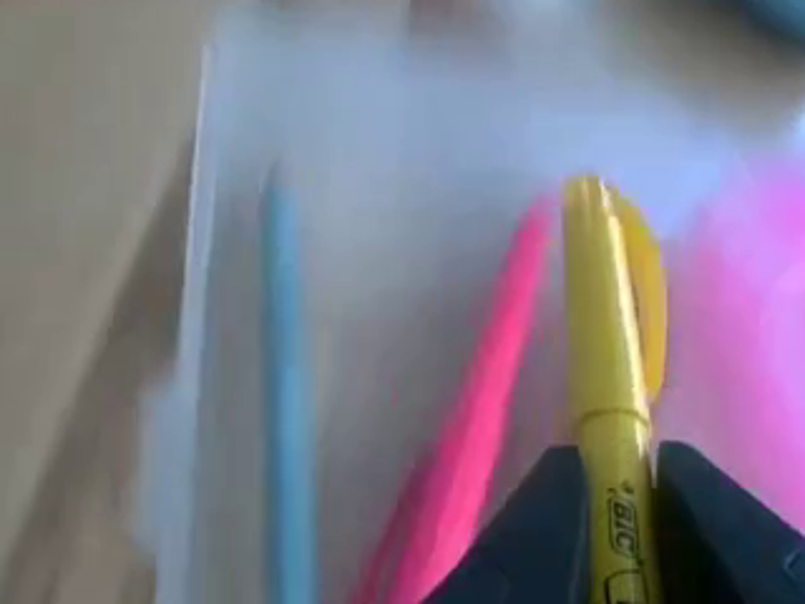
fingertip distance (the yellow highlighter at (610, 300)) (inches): 1
